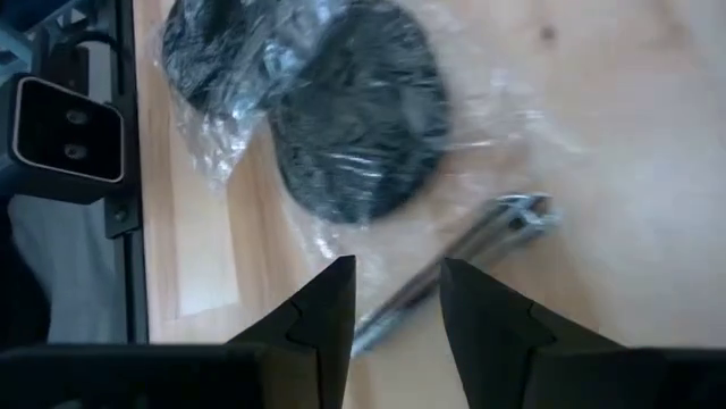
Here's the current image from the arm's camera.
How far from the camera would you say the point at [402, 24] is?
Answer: I'd say 14 cm.
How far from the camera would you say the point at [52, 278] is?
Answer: I'd say 21 cm.
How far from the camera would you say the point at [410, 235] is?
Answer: I'd say 13 cm.
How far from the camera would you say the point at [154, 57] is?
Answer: I'd say 20 cm.
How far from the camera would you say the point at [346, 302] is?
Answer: I'd say 8 cm.
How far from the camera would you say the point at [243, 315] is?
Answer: I'd say 15 cm.
